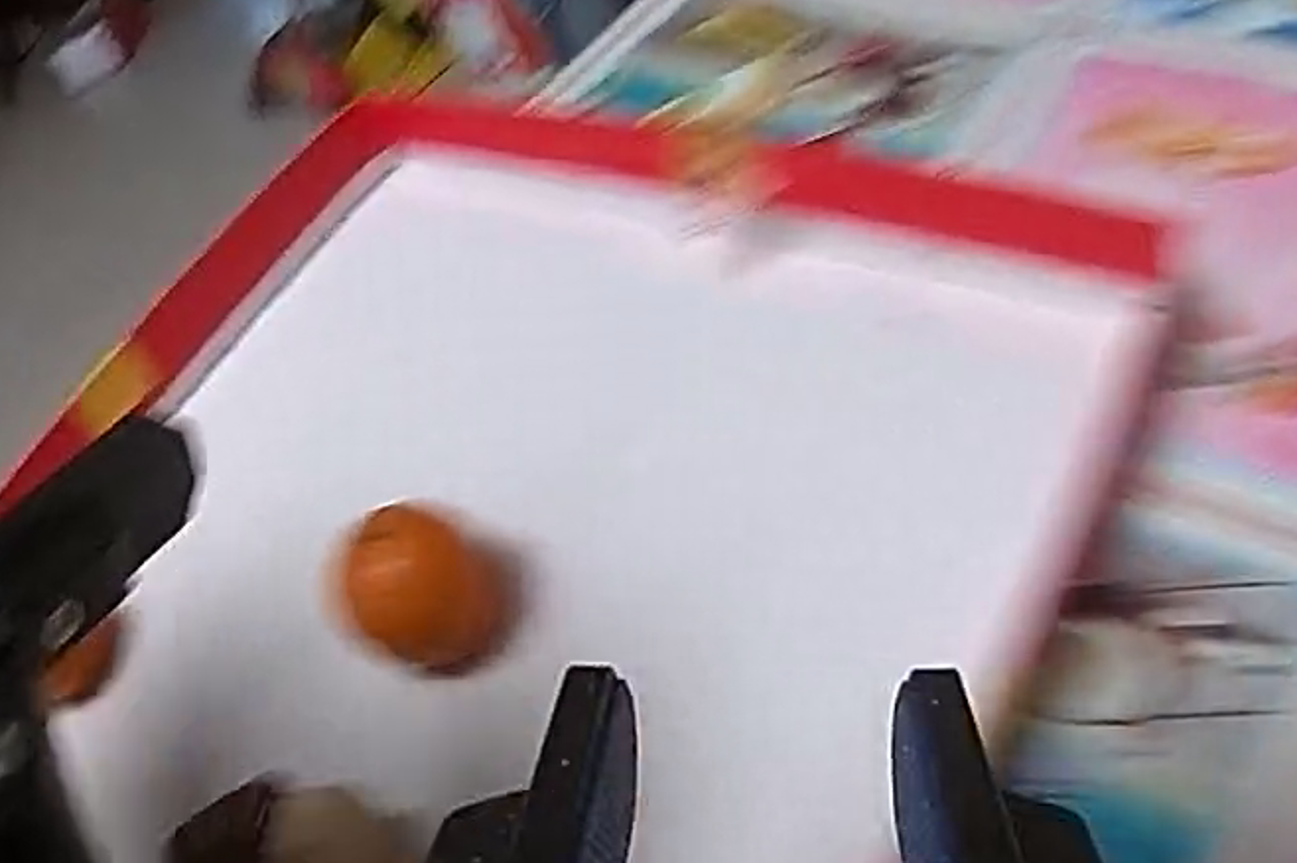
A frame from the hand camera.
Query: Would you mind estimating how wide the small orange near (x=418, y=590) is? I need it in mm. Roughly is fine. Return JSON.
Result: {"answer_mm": 35}
